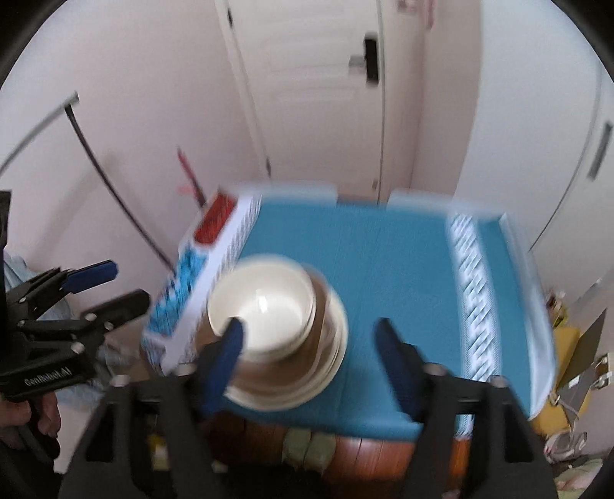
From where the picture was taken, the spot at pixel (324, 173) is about one hundred fifty centimetres away.
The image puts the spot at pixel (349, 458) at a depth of seventy centimetres.
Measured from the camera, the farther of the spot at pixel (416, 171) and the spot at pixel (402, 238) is the spot at pixel (416, 171).
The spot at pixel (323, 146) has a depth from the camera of one hundred thirty-four centimetres.
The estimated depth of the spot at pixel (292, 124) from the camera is one hundred twenty-seven centimetres.
